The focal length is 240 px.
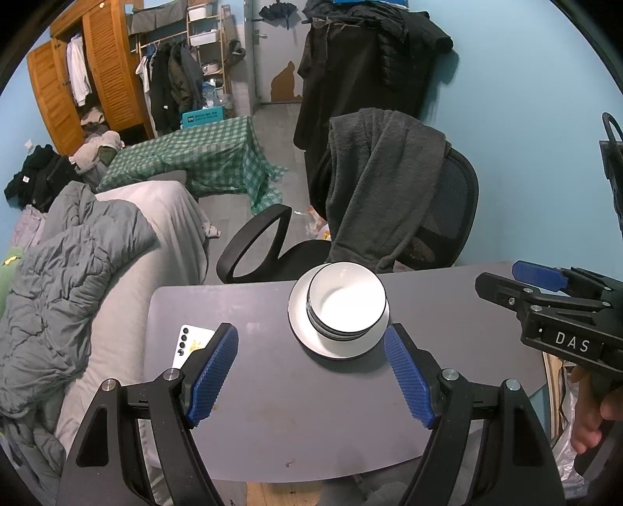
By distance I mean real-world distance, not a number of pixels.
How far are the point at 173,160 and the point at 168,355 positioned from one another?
1193 mm

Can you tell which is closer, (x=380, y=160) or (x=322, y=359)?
(x=322, y=359)

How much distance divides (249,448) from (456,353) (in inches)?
15.71

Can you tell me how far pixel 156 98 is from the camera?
1.170 meters

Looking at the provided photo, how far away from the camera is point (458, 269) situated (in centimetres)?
46.7

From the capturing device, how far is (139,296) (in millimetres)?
635

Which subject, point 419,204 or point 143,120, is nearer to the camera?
point 419,204

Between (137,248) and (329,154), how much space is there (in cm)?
69.0

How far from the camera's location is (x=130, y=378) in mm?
492

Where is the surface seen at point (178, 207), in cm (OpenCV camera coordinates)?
(-57.2, -23.2, 90.2)

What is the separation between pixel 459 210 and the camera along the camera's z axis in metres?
0.448

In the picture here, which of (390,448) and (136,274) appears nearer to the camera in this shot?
(390,448)

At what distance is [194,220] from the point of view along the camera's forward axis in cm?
106.3

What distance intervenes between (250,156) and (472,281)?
1.229 meters

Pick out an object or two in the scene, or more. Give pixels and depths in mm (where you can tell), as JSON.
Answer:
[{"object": "grey table", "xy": [311, 420], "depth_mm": 312}, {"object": "grey duvet", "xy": [69, 273]}, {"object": "office chair", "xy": [453, 206], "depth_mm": 457}, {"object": "white plate", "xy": [302, 330], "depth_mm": 344}]

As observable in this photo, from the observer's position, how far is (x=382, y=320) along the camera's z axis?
0.354 metres

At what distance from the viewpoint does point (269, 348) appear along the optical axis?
14.57 inches

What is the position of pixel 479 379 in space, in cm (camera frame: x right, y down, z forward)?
(32.7, 22.9, 34.0)
